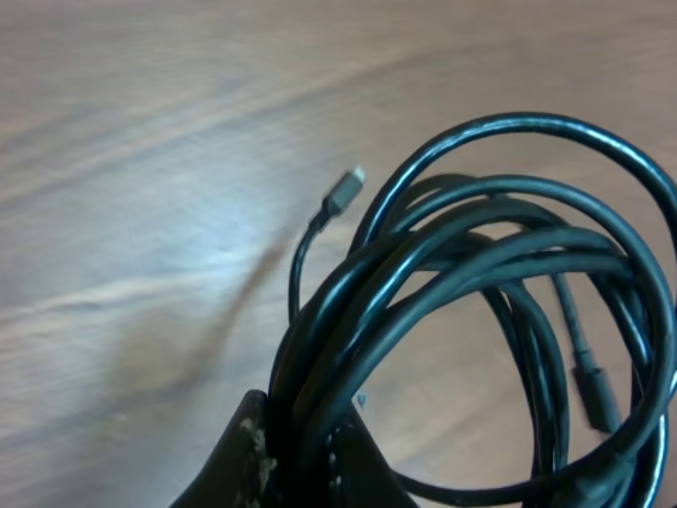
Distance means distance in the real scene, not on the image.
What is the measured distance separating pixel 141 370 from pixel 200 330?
0.045m

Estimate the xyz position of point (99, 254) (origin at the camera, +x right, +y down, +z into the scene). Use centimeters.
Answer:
(-15.5, 0.0, 28.7)

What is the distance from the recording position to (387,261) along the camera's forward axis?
84 millimetres

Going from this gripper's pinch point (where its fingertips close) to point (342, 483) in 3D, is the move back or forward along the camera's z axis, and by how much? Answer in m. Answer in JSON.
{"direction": "back", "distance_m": 0.034}

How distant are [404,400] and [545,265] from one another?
0.270m

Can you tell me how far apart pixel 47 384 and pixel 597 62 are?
0.529 meters

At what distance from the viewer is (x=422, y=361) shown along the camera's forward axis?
35.3cm

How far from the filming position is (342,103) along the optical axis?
0.356 metres

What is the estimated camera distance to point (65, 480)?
0.267 metres

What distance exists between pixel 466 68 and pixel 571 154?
12.5 cm

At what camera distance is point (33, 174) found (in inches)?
11.00

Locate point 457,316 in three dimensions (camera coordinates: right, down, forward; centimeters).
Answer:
(9.3, 4.9, 36.7)

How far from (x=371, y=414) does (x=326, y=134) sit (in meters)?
0.210

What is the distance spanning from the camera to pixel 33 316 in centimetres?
27.1

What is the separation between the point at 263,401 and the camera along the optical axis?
86mm

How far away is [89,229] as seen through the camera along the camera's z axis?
0.942ft

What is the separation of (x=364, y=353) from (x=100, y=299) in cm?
25.9

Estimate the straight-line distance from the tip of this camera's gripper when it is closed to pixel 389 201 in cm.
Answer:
5.0

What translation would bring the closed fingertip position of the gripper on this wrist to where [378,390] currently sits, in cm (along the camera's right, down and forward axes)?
(3.7, 6.6, 24.5)

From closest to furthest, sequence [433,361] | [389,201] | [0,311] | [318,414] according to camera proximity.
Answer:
[318,414] < [389,201] < [0,311] < [433,361]

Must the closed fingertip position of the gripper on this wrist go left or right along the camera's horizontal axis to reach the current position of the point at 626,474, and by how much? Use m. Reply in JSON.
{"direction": "right", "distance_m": 0.073}

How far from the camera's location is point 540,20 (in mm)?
431

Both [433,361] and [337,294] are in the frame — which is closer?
[337,294]

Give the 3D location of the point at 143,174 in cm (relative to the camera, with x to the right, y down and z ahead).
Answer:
(-13.2, -5.4, 30.2)

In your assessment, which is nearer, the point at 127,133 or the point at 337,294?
the point at 337,294

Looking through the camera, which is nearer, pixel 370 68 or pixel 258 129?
pixel 258 129

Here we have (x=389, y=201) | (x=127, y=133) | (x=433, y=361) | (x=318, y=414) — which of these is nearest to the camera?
(x=318, y=414)
